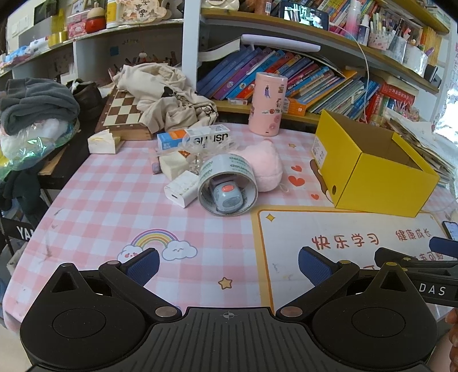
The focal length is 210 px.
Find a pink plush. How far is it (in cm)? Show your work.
Location: (263, 156)
Edge pixels: (250, 145), (278, 184)
Size in the image = √((278 - 250)² + (184 - 145)²) = 48 px
Real size ≈ 7.8 cm
Depth = focal length · real size / size in the image = 210 · 7.8 / 48 = 34.1 cm
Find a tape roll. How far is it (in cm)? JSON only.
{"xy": [223, 164], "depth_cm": 27.8}
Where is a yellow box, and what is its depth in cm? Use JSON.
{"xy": [371, 171], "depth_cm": 29.5}
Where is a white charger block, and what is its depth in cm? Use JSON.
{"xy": [182, 190], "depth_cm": 31.4}
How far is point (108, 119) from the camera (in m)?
0.442
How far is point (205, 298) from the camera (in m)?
0.222
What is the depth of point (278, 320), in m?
0.057
